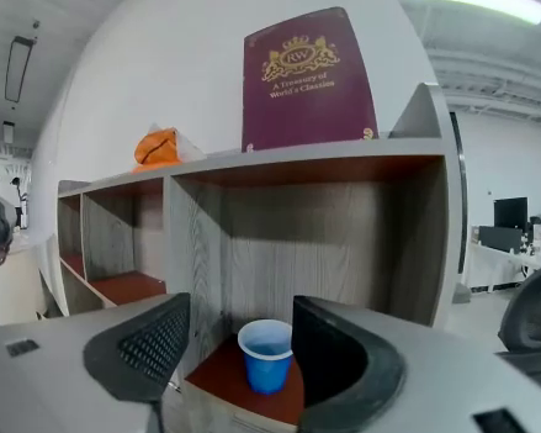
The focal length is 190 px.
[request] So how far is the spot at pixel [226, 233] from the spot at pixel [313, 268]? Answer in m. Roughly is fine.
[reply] 0.15m
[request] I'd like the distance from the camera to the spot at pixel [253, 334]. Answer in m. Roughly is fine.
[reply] 0.23m
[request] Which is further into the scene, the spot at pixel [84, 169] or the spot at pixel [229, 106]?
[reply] the spot at pixel [84, 169]
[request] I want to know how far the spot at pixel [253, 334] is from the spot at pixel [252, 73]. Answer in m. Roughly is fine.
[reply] 0.36m
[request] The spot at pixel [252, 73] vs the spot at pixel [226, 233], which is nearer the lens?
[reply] the spot at pixel [252, 73]
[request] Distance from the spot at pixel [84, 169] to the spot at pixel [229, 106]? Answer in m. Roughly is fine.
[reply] 0.76m
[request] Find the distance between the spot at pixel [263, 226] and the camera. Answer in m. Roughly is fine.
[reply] 0.29m
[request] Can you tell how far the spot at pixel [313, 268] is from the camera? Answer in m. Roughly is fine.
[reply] 0.27m
